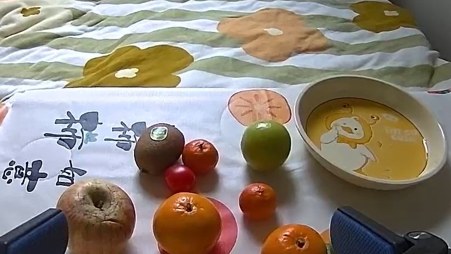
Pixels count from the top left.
If the green apple is to end up where the kiwi is now, must it go left or right in the camera view?
Left

Shove the green apple toward the kiwi: does it go right or left in this picture?
Left

